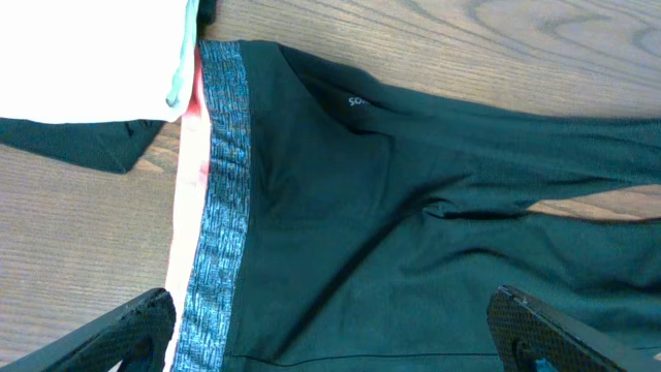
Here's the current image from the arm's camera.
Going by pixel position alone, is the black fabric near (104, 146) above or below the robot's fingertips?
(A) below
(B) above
B
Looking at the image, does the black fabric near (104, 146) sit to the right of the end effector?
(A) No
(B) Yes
A
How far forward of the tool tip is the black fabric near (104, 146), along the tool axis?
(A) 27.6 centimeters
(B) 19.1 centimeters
B
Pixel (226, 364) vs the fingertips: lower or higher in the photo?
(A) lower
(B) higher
A
